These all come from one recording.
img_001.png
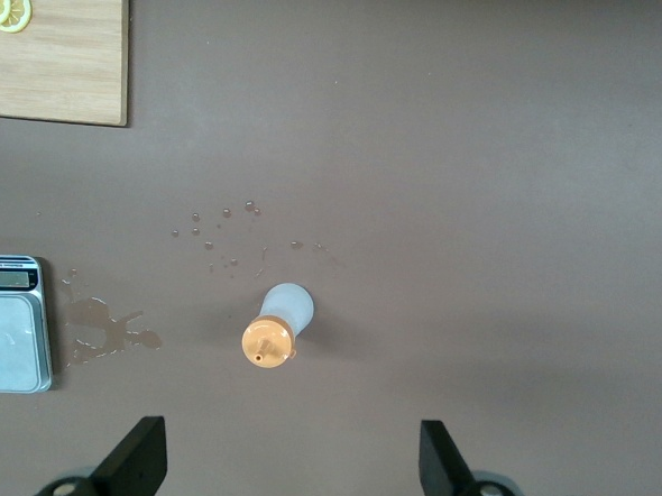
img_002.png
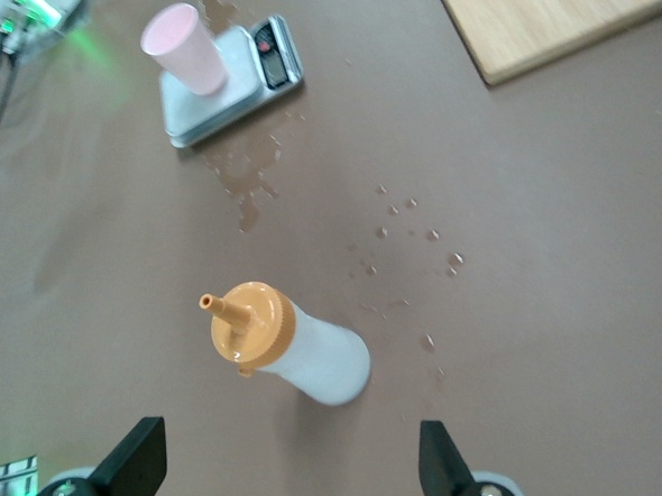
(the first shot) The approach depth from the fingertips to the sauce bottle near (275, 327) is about 11 in.
